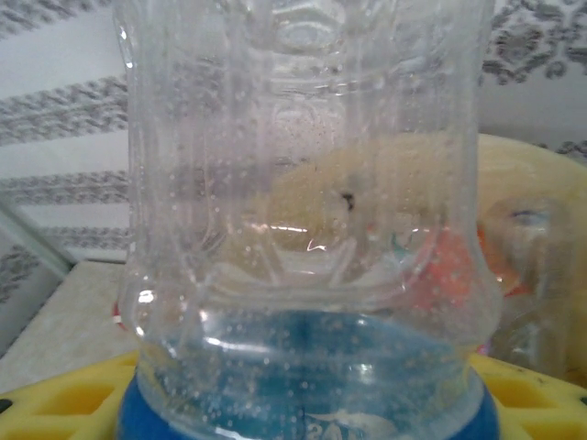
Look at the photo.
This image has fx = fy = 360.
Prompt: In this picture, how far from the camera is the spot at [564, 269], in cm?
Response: 25.1 cm

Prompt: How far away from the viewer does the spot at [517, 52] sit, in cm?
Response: 28.6 cm

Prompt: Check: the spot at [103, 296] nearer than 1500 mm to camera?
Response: yes

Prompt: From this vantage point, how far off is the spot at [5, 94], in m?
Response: 0.489 m

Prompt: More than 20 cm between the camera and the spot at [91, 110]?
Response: yes

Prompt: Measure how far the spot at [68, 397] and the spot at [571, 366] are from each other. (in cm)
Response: 26.8 cm

